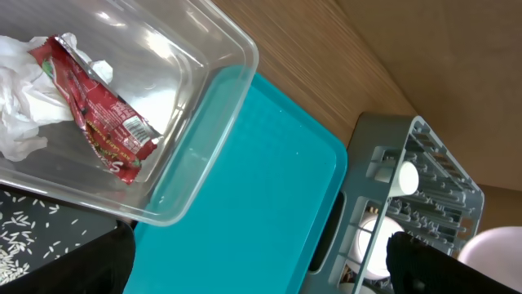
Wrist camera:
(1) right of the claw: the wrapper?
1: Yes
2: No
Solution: 2
